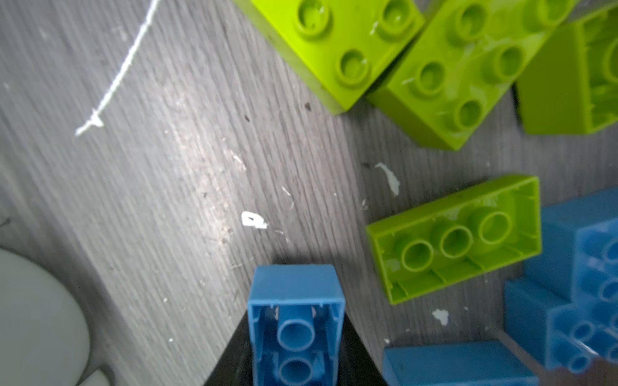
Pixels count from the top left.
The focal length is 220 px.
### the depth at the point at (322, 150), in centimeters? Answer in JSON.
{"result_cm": 8.7}

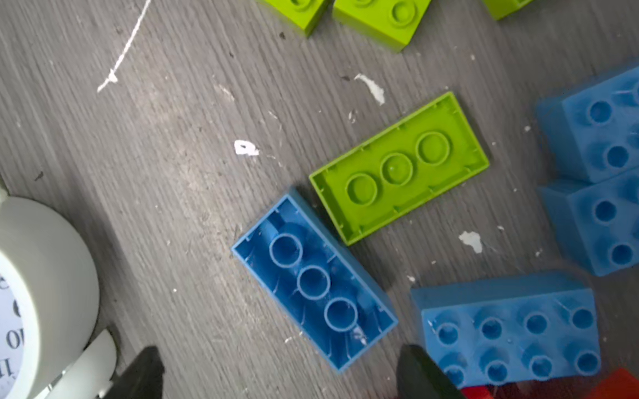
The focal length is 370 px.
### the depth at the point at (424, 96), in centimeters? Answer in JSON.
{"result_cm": 15.8}

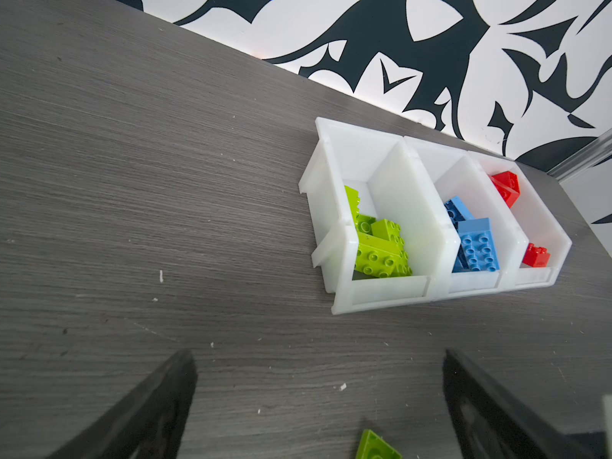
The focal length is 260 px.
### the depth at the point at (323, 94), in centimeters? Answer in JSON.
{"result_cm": 45.2}

